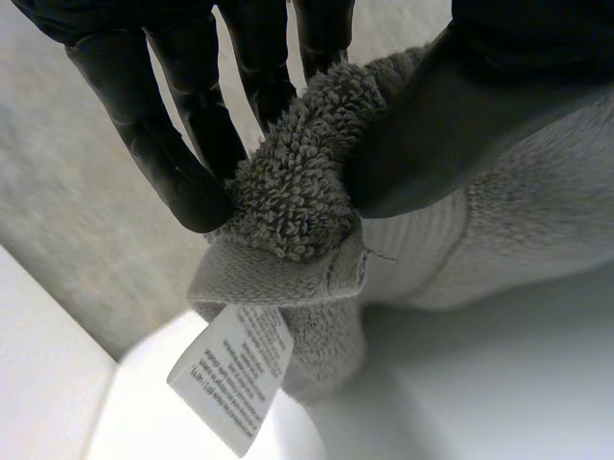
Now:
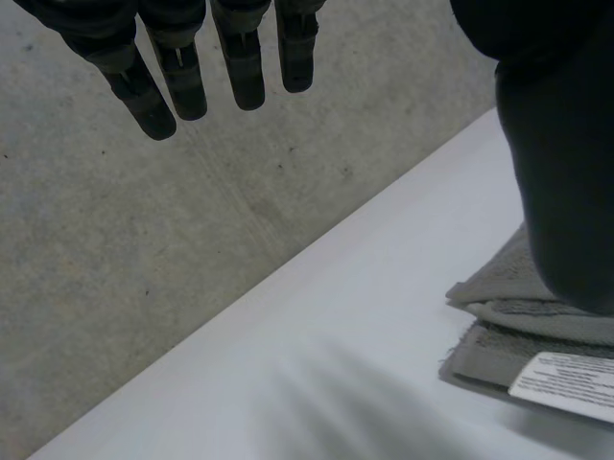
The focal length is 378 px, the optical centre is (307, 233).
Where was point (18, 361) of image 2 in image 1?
[152, 249]
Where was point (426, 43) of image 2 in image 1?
out of view
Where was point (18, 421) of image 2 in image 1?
[154, 297]
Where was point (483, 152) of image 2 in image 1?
out of view
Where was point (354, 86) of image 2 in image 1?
out of view
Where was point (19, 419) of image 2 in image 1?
[154, 296]
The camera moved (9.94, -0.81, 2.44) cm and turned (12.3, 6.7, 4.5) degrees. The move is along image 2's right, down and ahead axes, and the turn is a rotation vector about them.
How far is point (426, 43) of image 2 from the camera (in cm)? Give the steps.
Same point in image 1: out of view, so can't triangulate
Depth by eye ≈ 80.7 cm
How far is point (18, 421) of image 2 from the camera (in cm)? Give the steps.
Same point in image 1: (154, 297)
Lens distortion: small
Corrected for the turn = (154, 297) rotated by (-12.3, -6.7, -4.5) degrees = (97, 407)
Shift in x = 97 - 18 = 79 px
Pixels from centre = 97 - 307 = -210 px
Depth = (focal length * move right - pixels from centre * move ahead) / shift = (378 * 9.94 - (-210) * 2.44) / 79 = (3757.32 - (-512.4)) / 79 = 4269.72 / 79 = 54.0 cm
